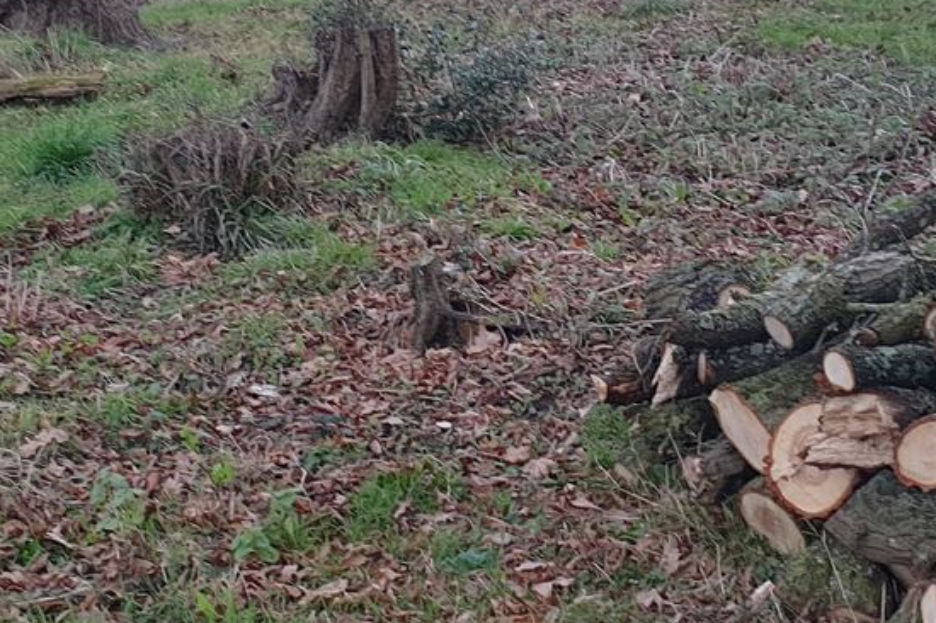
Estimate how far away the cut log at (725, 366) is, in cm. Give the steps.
Edges: (679, 366), (791, 357)
Actual span ≈ 38.8 cm
Span in pixels = √((791 - 679)² + (366 - 357)²) = 112 px
Focal length ≈ 1620 px
Distance from the camera = focal length × actual span / span in pixels = 1620 × 38.8 / 112 = 561.2 cm
